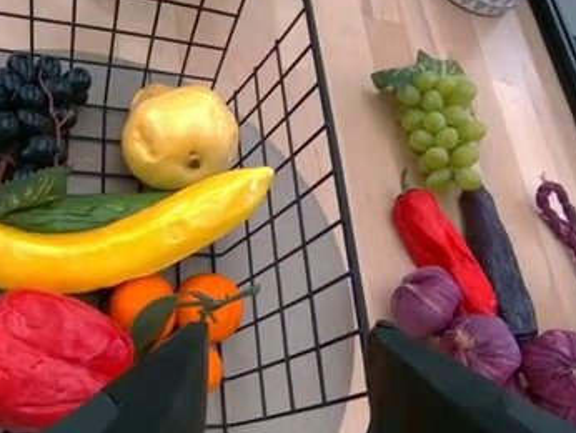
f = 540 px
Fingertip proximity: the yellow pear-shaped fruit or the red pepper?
the red pepper

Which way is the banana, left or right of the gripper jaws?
left

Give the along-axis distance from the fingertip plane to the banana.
16.8cm

